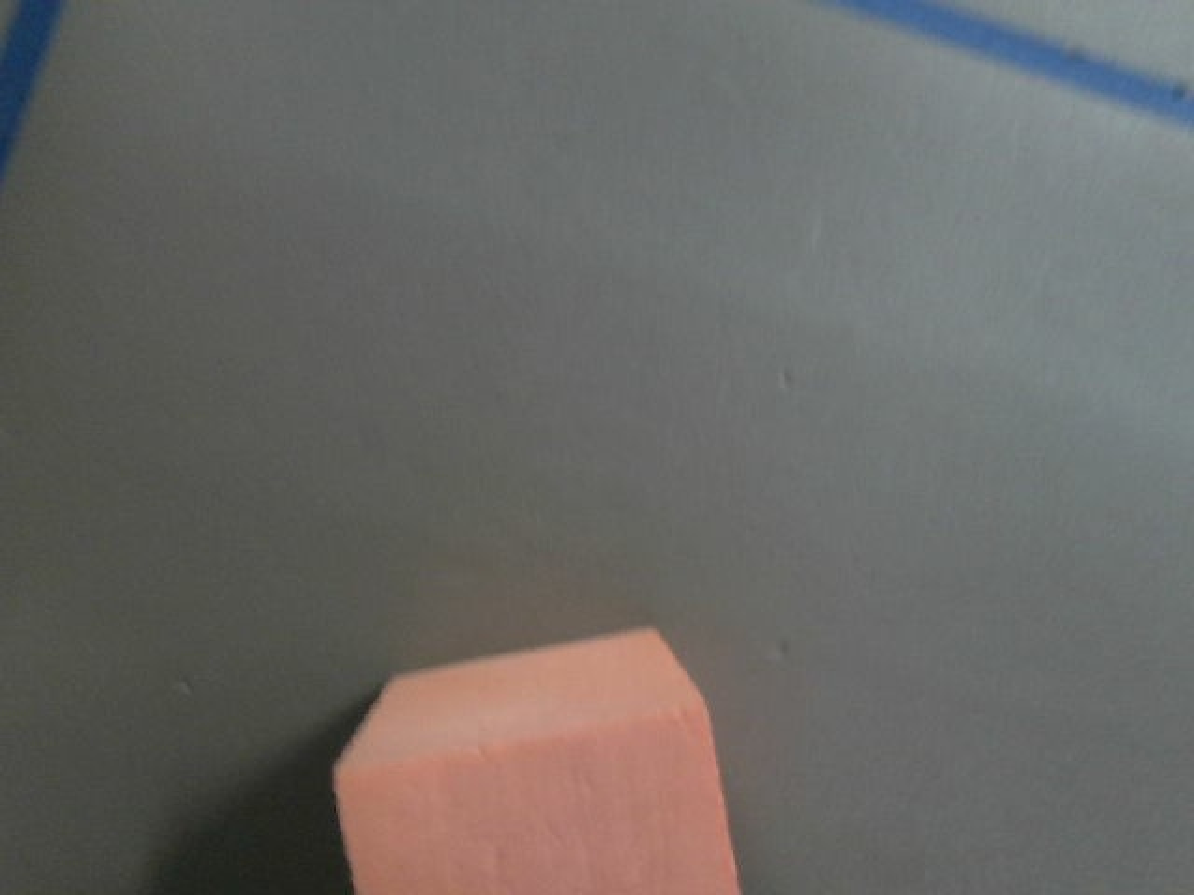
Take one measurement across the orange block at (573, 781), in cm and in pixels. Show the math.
Actual size ≈ 6.2 cm
Opposite edges: (341, 822), (717, 757)
Size in the image = √((717 - 341)² + (822 - 757)²) = 382 px
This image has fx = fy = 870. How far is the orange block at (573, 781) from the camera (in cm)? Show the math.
Depth = focal length · actual size / size in the image = 870 · 6.2 / 382 = 14.1 cm
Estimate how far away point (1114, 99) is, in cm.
21.5
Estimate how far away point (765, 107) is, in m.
0.21
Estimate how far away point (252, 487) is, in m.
0.20
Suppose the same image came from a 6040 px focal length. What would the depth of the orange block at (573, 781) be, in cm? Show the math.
Depth = focal length · actual size / size in the image = 6040 · 6.2 / 382 = 98.0 cm
